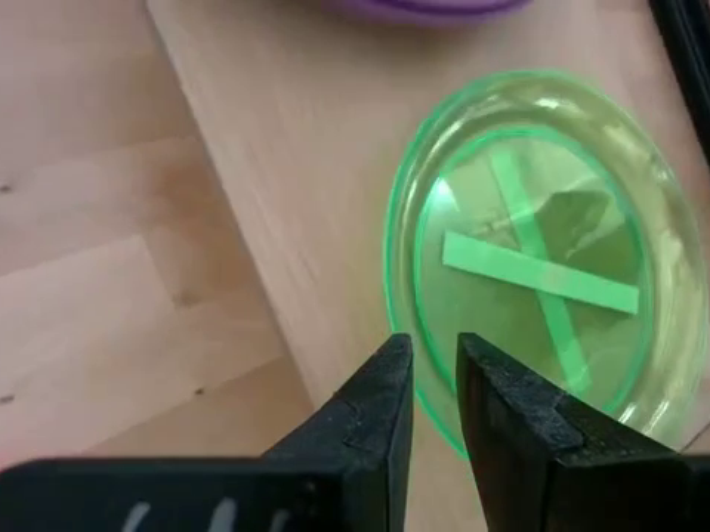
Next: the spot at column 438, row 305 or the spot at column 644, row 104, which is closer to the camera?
The spot at column 438, row 305 is the nearer one.
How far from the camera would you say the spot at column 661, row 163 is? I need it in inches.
Depth: 8.4 in.
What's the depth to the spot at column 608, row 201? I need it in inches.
Somewhere near 8.0 in.
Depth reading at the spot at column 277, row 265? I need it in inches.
Looks like 5.7 in.
